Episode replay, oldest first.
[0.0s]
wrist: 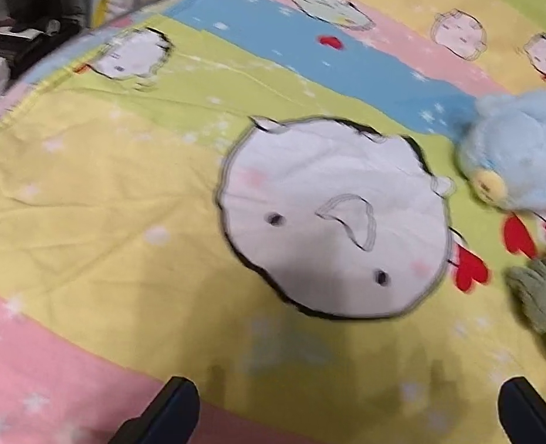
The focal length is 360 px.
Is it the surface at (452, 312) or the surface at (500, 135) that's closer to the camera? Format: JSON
{"value": "surface at (452, 312)"}
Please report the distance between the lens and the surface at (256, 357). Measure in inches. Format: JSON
{"value_in": 5.6}
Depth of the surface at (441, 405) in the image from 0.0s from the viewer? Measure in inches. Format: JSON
{"value_in": 5.7}
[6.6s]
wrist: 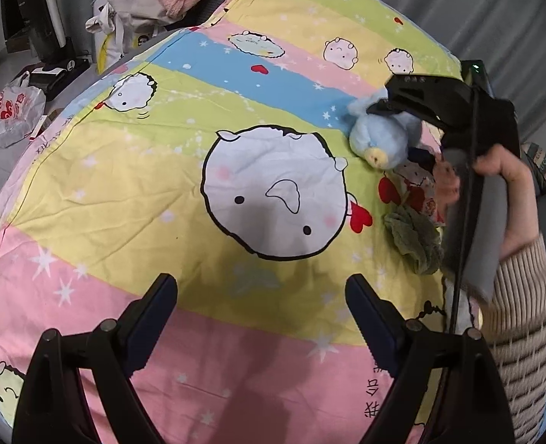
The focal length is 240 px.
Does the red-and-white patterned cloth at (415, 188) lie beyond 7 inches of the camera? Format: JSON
{"value": true}
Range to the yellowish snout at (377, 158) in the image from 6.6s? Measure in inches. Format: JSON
{"value_in": 9.3}
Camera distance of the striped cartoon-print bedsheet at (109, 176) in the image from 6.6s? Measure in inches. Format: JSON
{"value_in": 6.0}
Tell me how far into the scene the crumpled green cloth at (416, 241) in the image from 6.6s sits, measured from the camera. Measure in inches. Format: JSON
{"value_in": 8.0}
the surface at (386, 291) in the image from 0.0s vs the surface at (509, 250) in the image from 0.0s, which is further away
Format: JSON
{"value": "surface at (509, 250) in the image from 0.0s"}
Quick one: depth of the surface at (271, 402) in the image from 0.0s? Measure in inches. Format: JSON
{"value_in": 5.2}
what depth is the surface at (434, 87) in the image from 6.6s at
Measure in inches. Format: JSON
{"value_in": 5.3}
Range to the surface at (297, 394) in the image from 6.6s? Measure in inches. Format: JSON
{"value_in": 5.4}
